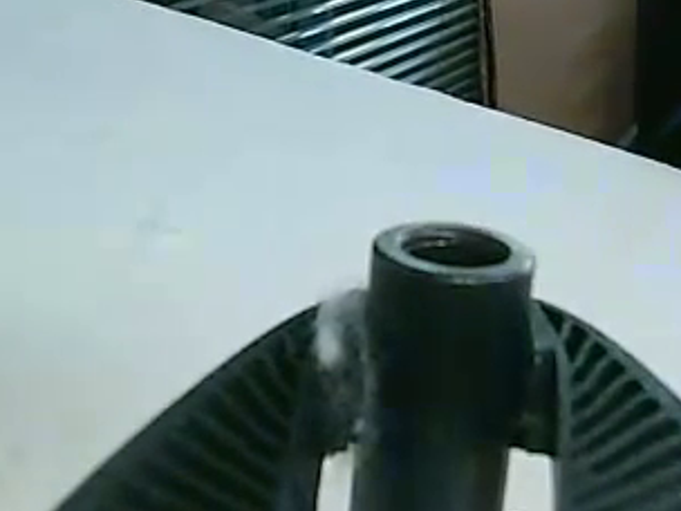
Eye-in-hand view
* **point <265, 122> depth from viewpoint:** 52 centimeters
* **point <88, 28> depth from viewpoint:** 64 centimeters
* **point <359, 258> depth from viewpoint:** 41 centimeters
